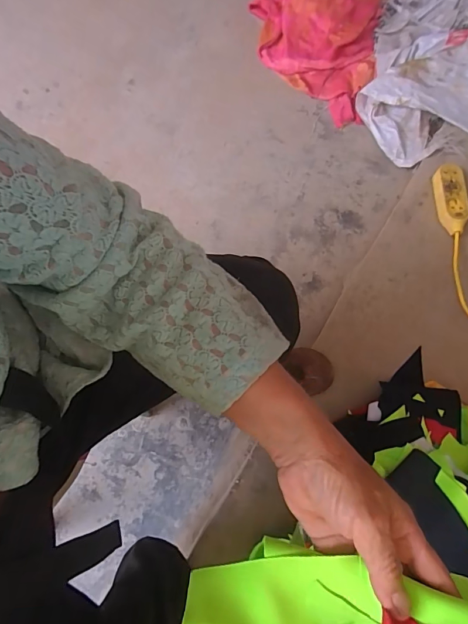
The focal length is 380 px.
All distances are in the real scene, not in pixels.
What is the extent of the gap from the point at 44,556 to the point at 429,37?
4.169ft

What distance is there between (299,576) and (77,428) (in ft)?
0.780

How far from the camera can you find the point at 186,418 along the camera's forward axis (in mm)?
802

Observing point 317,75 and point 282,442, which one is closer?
point 282,442

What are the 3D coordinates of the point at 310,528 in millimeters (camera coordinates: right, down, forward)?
(54, 154, 266)

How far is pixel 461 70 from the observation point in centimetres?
91.8

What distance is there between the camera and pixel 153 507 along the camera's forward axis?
753mm

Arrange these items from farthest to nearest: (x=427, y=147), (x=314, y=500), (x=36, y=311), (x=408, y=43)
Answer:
(x=408, y=43) > (x=427, y=147) > (x=36, y=311) > (x=314, y=500)

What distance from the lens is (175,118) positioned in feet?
3.289

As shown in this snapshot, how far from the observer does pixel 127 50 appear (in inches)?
43.34

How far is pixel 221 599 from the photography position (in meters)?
0.268

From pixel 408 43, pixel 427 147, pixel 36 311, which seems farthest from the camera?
pixel 408 43

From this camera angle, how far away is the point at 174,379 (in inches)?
12.00

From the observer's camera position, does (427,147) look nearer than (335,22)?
Yes

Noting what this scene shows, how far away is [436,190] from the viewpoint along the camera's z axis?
81.8 centimetres

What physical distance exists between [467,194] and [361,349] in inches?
16.73

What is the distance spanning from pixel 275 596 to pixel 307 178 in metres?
0.884

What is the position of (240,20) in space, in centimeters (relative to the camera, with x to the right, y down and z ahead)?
(2.1, -79.5, 105.7)

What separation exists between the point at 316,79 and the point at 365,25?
0.195m

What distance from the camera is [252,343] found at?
28.1 centimetres

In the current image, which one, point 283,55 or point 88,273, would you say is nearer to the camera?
point 88,273

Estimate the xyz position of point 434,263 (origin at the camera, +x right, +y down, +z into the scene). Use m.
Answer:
(0.428, -0.103, 0.785)

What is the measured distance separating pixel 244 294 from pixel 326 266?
0.607 meters
